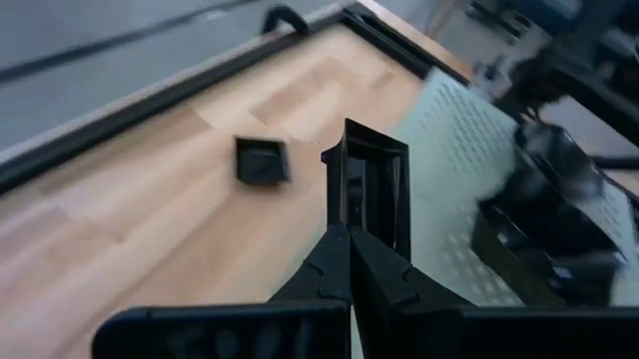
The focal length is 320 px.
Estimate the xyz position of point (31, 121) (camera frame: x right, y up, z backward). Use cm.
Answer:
(-109.8, 23.2, -120.5)

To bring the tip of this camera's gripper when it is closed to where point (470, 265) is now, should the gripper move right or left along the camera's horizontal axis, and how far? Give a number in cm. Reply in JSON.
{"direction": "right", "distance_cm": 8.4}

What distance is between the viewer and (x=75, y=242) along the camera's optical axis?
27.1 centimetres

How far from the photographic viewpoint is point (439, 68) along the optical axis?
2.092ft

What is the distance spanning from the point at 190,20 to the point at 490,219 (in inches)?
81.22

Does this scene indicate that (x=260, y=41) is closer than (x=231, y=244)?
No

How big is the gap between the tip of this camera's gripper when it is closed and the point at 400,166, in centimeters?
4.4

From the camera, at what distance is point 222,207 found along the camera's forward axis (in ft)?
1.095

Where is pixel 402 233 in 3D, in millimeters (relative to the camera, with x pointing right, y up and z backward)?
(33, -21, -131)

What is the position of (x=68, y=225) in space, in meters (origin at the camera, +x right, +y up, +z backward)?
(-0.220, -0.038, -0.277)

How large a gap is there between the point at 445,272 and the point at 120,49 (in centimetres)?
184.0

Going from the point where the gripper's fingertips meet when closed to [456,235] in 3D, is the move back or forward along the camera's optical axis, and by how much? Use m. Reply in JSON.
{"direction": "forward", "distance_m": 0.105}

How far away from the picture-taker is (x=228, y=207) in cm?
33.6

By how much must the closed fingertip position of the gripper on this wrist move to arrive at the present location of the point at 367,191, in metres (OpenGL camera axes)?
(0.008, 0.015, -0.020)

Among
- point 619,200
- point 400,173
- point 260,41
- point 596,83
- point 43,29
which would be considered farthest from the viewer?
point 43,29

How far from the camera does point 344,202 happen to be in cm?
11.3

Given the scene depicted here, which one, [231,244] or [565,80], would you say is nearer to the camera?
[231,244]

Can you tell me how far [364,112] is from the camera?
19.74 inches

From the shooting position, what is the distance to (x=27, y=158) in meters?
0.285

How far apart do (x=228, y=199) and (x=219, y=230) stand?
1.45 inches

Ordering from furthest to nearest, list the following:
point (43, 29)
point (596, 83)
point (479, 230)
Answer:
point (43, 29)
point (596, 83)
point (479, 230)

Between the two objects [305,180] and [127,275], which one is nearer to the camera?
[127,275]

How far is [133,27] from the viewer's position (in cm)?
164.5

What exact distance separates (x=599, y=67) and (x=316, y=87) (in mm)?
772

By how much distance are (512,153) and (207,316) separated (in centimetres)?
29.9

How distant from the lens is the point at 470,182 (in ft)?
0.825

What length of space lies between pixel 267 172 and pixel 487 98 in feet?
1.544
